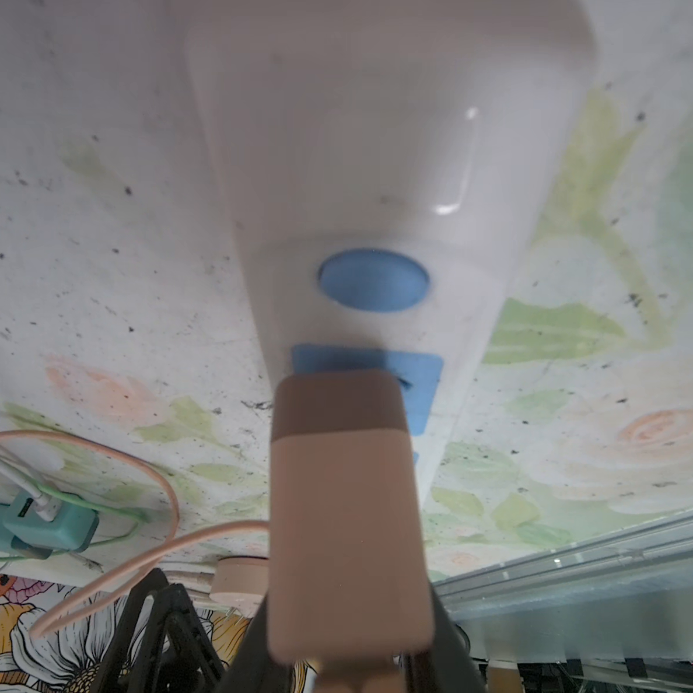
- Could you tell me how long the round blue button seen at column 374, row 280 is in the real world, in cm? Return JSON.
- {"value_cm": 2.0}
- Which one is more in the foreground, the blue socket seen at column 426, row 385 or the round blue button seen at column 374, row 280? Return JSON.
- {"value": "round blue button"}
- The round blue button seen at column 374, row 280 to the blue socket seen at column 426, row 385, how far, in cm? Return JSON.
- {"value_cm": 3.2}
